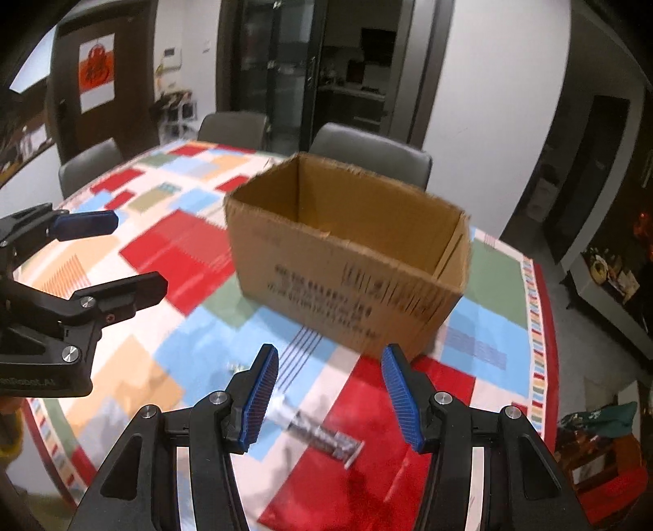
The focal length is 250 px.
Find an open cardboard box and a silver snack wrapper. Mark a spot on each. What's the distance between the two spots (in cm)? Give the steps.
Open cardboard box: at (347, 262), depth ≈ 19.7 cm
Silver snack wrapper: at (323, 439), depth ≈ 20.8 cm
Offset across the image ≈ 16.8 cm
Depth offset = 20.8 - 19.7 = 1.1 cm
Straight-line distance = sqrt(offset across the image^2 + depth offset^2) = sqrt(16.8^2 + 1.1^2) = 16.8 cm
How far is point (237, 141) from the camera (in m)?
0.77
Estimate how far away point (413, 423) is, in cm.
7.2
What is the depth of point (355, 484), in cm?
18.9
